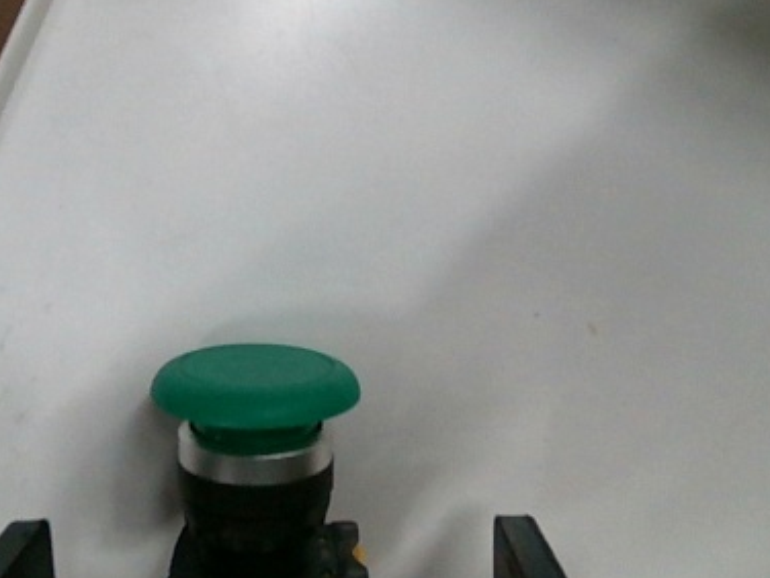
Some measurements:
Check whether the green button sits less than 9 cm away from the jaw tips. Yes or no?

Yes

